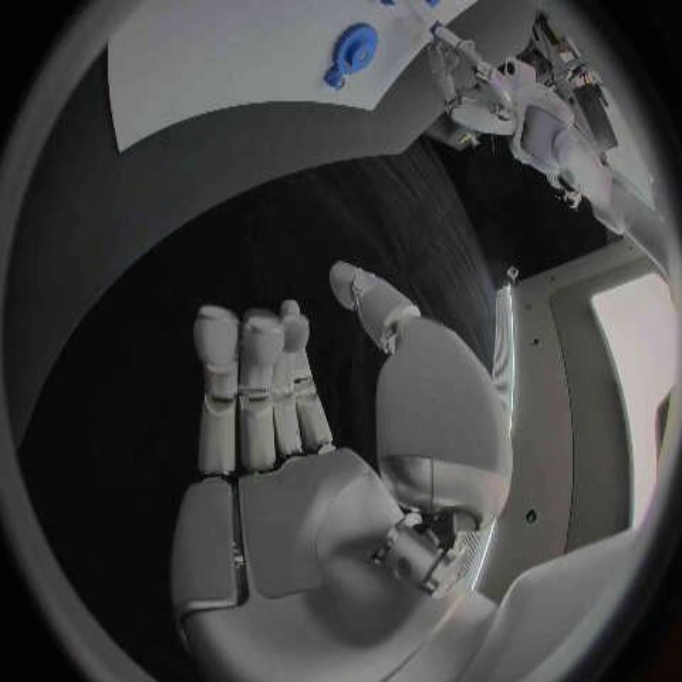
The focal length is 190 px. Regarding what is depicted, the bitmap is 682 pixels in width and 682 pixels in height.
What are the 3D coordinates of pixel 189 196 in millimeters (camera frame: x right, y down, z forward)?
(-184, -147, 176)

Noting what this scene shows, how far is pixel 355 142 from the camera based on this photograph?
0.364m

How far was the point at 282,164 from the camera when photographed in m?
0.270

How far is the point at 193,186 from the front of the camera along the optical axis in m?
0.170

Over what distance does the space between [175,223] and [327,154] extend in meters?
0.315

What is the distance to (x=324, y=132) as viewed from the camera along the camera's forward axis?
26.6 cm

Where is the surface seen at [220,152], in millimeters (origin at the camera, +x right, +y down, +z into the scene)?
(-136, -179, 162)

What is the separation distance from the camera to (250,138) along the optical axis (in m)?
0.177

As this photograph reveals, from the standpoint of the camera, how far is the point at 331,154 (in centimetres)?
34.9

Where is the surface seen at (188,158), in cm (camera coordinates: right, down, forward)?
(-15.6, -15.6, 13.2)

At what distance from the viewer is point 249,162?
0.214m

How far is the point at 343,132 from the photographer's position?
0.979 feet

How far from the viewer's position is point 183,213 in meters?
0.189
